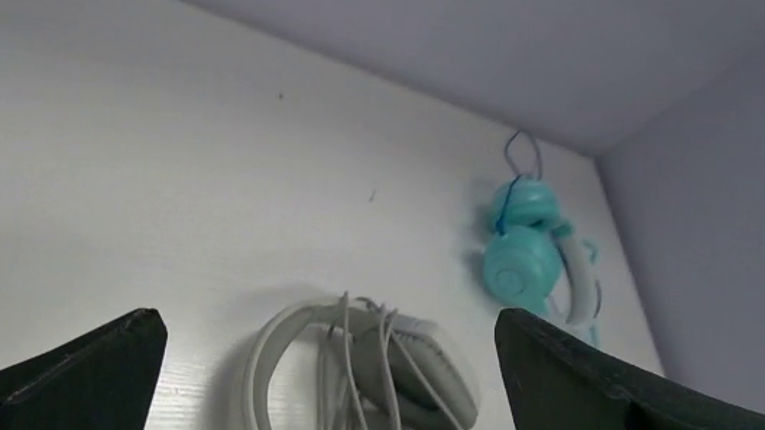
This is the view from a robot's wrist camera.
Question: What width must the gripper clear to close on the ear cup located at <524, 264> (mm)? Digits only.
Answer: 83

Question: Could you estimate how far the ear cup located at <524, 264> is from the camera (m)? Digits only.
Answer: 0.598

